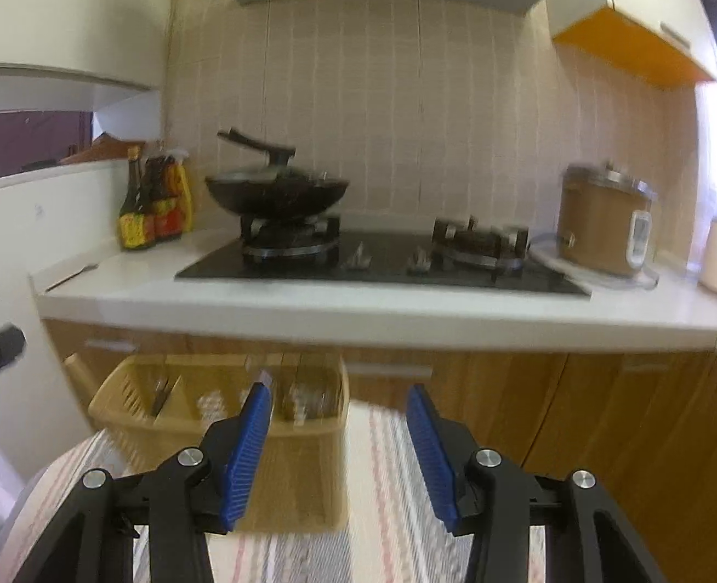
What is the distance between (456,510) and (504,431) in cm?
53.5

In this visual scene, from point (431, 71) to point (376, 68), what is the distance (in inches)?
6.17

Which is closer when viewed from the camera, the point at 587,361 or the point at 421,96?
the point at 587,361

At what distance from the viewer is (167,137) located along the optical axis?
35.32 inches

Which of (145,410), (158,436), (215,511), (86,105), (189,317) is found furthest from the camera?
(86,105)

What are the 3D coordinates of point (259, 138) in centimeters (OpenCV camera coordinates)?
(-28.8, -45.9, 90.2)

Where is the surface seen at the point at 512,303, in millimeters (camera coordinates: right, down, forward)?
(225, 14, 456)

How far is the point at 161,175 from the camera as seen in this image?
773 millimetres

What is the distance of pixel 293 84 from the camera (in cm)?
84.0

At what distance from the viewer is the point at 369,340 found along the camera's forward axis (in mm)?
436

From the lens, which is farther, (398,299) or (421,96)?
(421,96)

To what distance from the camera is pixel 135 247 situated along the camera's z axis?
721mm

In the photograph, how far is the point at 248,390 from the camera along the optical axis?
0.247 m

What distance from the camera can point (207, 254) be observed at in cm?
67.3

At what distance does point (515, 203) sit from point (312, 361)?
91.4 centimetres

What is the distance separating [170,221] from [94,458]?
700mm

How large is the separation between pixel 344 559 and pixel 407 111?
986 mm

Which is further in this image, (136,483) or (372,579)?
(372,579)

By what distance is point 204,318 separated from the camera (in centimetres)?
43.9

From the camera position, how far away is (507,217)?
94.5cm

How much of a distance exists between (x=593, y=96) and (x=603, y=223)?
1.818 ft

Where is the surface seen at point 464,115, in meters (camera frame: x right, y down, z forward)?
(0.310, -0.510, 0.849)

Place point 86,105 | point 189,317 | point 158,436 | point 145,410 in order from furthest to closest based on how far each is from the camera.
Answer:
1. point 86,105
2. point 189,317
3. point 145,410
4. point 158,436
